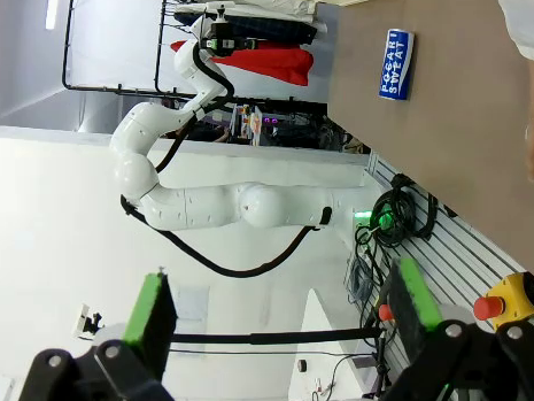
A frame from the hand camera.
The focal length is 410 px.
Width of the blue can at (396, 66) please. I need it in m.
Just about 0.053m.
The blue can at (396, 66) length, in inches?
Roughly 5.2in at its longest.
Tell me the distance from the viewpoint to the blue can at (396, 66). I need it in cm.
Maybe 74.7cm.
